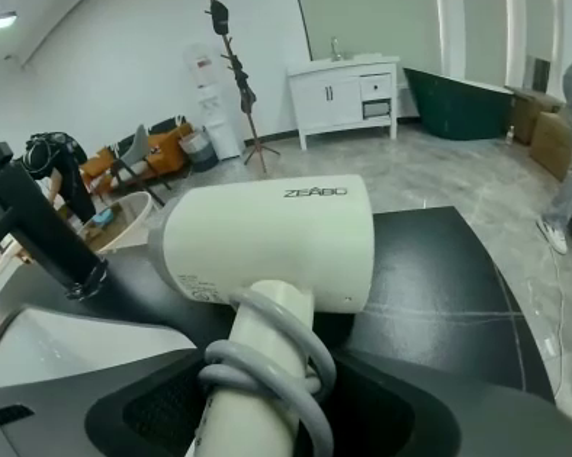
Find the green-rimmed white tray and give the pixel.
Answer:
There isn't a green-rimmed white tray in this view.
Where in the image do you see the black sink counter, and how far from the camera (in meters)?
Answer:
(450, 272), 0.13m
